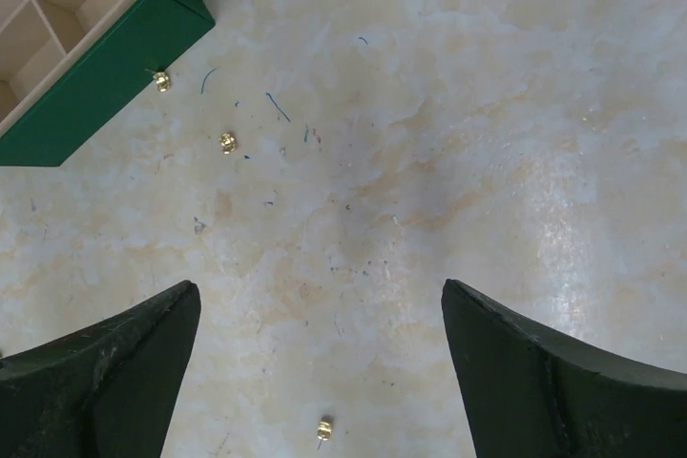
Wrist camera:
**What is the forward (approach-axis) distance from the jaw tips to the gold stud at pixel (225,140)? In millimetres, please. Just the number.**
144

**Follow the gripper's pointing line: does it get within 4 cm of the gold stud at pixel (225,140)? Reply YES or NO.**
NO

